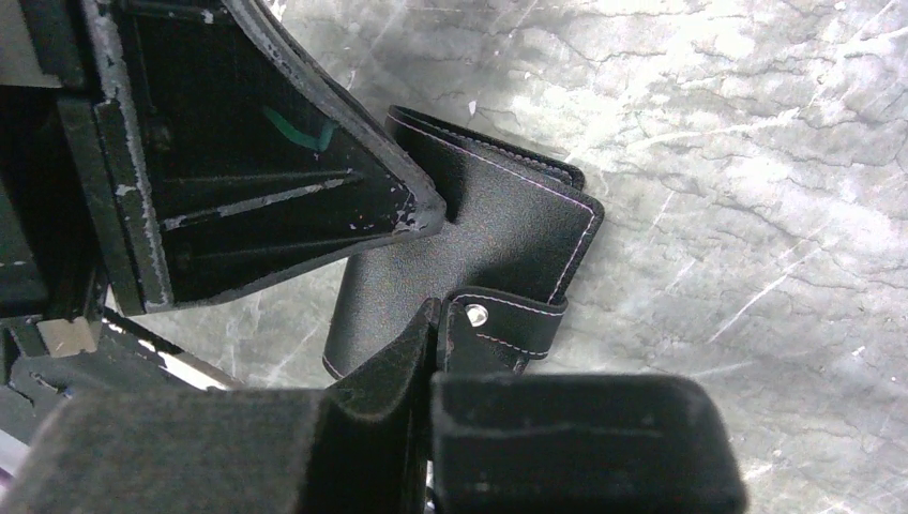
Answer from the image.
[INFO] the wallet forward distance from tips along the tool axis: 0.016 m
[INFO] the wallet horizontal offset from tool tip: Right by 0.018 m
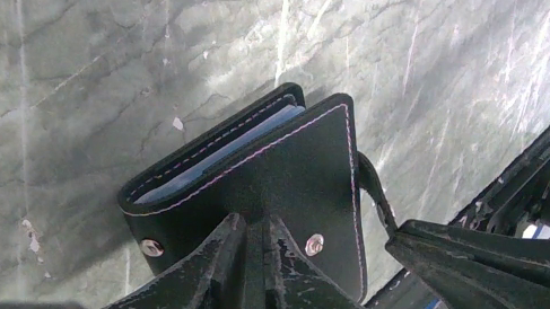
[INFO] the wallet forward distance from tips along the tool axis: 0.014 m
[INFO] the wallet horizontal offset from tool tip: Right by 0.006 m
